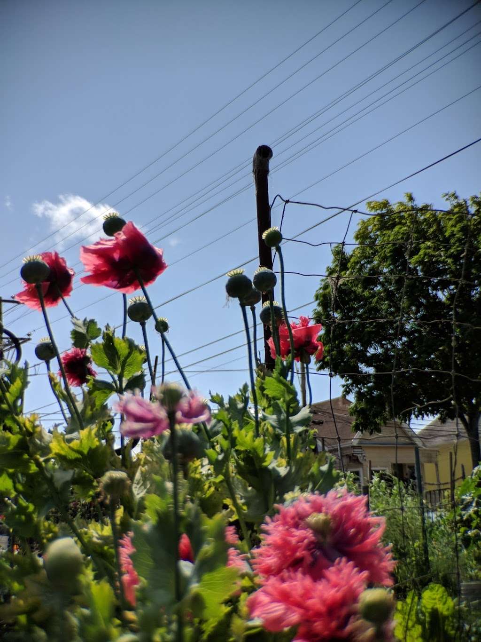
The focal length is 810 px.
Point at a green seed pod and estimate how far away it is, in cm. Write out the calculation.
Location: (63, 564)
Opposite edges: (61, 537), (65, 590)
Apparent span = √((65 − 61)² + (590 − 537)²) = 53 px
Physical span ≈ 4.5 cm
Depth = focal length × physical span / apparent span = 810 × 4.5 / 53 = 68.8 cm
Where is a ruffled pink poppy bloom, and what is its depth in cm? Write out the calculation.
Location: (324, 538)
Opposite edges: (262, 538), (382, 536)
Apparent span = √((382 − 262)² + (538 − 536)²) = 120 px
Physical span ≈ 10.6 cm
Depth = focal length × physical span / apparent span = 810 × 10.6 / 120 = 71.5 cm
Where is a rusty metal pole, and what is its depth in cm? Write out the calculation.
Location: (263, 222)
Opposite edges: (261, 145), (267, 367)
Apparent span = √((267 − 261)² + (367 − 145)²) = 222 px
Physical span ≈ 64.6 cm
Depth = focal length × physical span / apparent span = 810 × 64.6 / 222 = 235.7 cm
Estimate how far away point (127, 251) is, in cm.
84.4
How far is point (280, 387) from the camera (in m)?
0.830
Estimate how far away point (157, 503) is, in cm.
68.7
